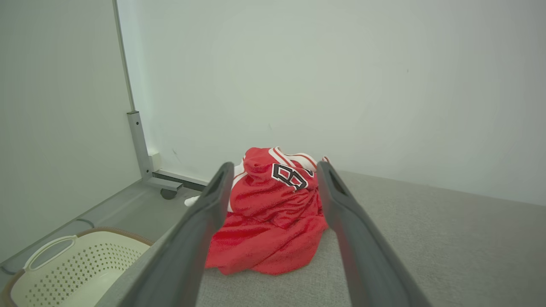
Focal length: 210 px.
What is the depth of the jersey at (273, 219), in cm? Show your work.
Real size: about 16.5 cm
Edges: (257, 271), (294, 154)
Size in pixels = sqrt((294 - 257)^2 + (271 - 154)^2) = 123 px
Depth = focal length * real size / size in pixels = 210 * 16.5 / 123 = 28.2 cm
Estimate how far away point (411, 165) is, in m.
0.630
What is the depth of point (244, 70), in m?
0.702
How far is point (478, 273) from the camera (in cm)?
23.4
